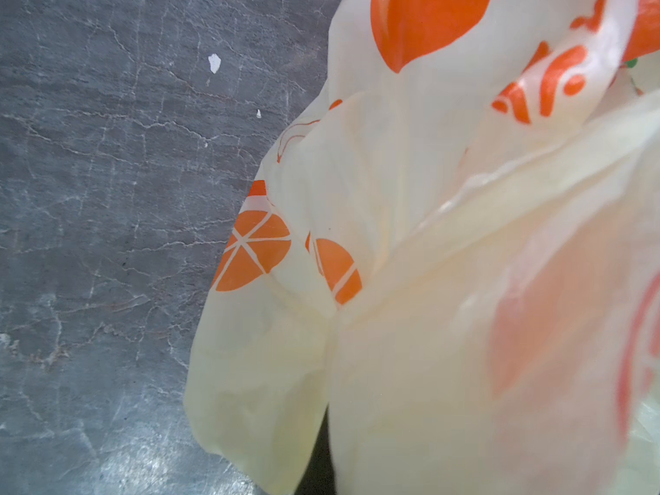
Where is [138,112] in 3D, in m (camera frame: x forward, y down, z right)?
(0.151, -0.064, -0.095)

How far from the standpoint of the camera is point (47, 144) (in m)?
0.141

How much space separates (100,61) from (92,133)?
3.5 centimetres

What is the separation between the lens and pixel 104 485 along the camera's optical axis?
0.134 m

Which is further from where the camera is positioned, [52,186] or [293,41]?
[293,41]

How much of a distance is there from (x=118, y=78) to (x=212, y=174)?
0.062m

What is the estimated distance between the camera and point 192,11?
16.2cm

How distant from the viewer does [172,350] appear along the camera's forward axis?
0.473 ft

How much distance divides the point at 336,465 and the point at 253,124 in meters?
0.152

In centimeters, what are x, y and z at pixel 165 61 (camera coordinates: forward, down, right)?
(15.6, -9.1, -8.5)

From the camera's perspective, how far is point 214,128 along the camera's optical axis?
15.8 centimetres

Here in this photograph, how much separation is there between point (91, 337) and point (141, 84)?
11.5 centimetres

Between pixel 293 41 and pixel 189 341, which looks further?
pixel 293 41

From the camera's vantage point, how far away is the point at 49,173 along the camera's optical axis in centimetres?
14.1

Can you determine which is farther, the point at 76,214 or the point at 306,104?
the point at 306,104

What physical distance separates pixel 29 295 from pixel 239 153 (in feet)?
0.346

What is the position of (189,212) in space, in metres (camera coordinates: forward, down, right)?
(0.151, -0.017, -0.069)

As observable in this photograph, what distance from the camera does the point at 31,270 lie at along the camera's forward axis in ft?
0.446

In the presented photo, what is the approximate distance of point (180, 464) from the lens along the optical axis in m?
0.140

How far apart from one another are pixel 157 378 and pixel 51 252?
69 mm

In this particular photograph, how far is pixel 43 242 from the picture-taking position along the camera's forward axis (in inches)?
5.42
